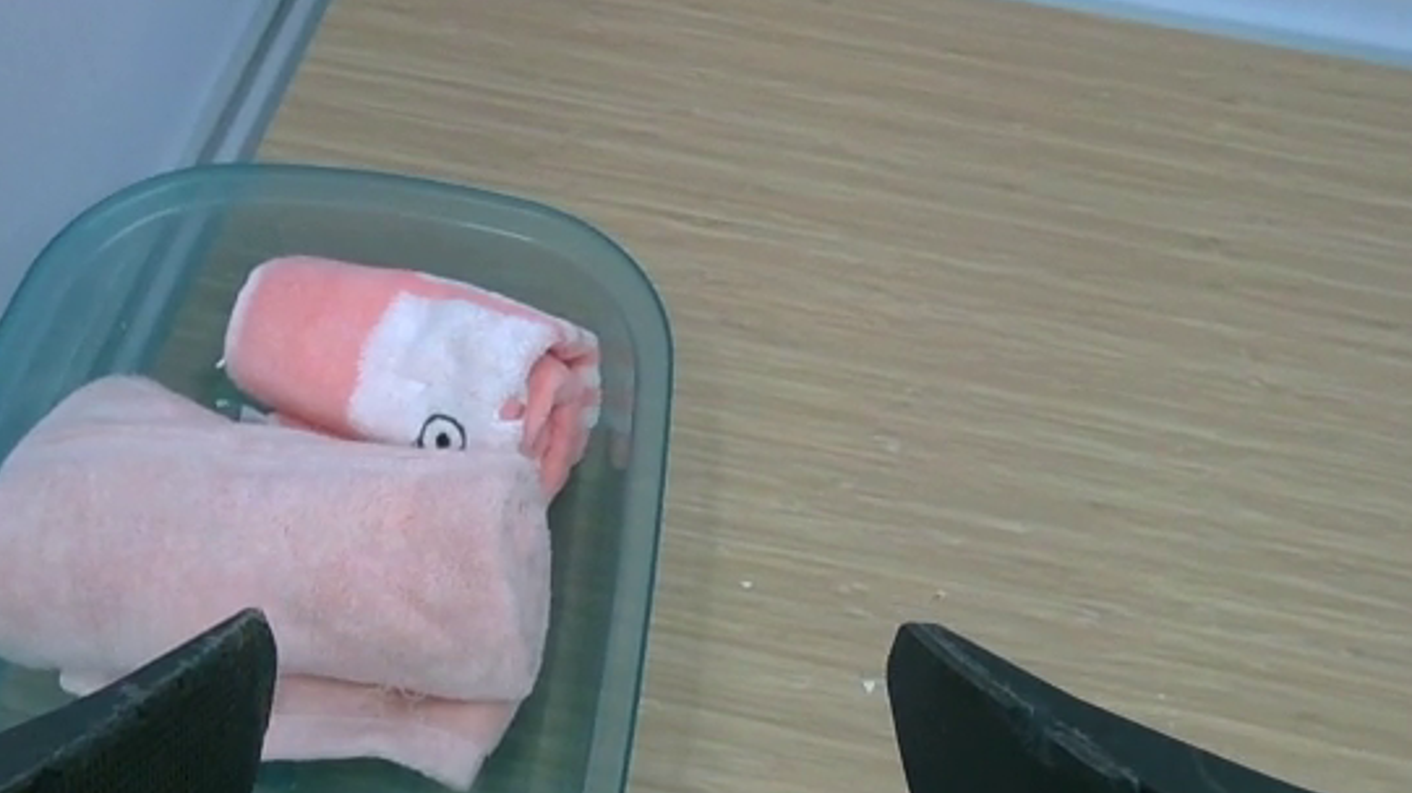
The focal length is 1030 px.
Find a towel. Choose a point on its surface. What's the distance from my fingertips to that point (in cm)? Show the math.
Where the fingertips would meet: at (592, 640), depth: about 14.9 cm
Towel: at (371, 353), depth: about 39.7 cm
Forward = object depth - fingertip depth = 39.7 - 14.9 = 24.8 cm
Right of the fingertips: about -9.1 cm
Down from the fingertips: about -8.1 cm
Total distance = sqrt(forward^2 + right^2 + down^2) = sqrt(24.8^2 + (-9.1)^2 + (-8.1)^2) = 27.6 cm
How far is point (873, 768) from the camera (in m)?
0.40
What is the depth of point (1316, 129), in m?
0.56
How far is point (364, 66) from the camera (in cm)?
55.0
